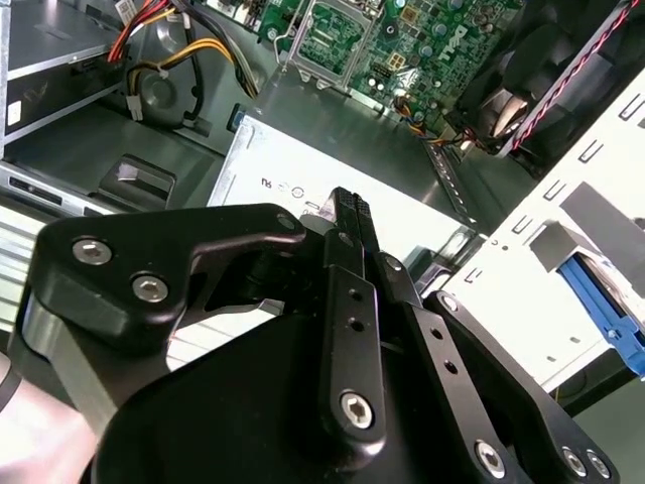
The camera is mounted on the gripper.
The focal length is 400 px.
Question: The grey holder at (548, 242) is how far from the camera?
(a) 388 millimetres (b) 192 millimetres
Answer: (a)

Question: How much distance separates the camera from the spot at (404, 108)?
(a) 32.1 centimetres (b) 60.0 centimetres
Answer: (a)

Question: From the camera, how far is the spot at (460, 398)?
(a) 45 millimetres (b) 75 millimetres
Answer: (b)

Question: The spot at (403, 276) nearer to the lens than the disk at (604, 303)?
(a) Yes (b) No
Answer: (a)

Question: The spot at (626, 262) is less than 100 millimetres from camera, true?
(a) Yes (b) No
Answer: (b)

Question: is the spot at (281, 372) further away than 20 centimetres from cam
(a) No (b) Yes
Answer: (a)

